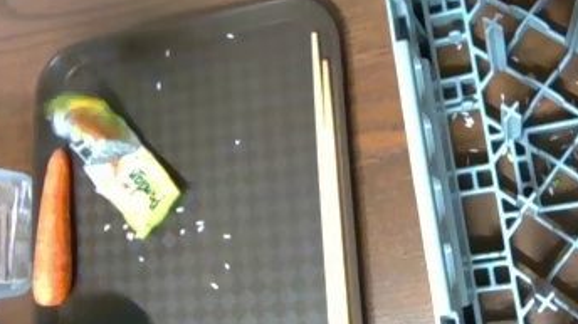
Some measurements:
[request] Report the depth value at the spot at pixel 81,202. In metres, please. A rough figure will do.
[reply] roughly 0.52 metres
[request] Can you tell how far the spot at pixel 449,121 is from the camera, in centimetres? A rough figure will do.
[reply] roughly 39 centimetres
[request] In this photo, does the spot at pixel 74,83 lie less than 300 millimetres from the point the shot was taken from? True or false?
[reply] false
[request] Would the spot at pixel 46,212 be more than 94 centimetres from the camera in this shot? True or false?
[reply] false
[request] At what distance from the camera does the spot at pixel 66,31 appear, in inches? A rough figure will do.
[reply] roughly 22 inches
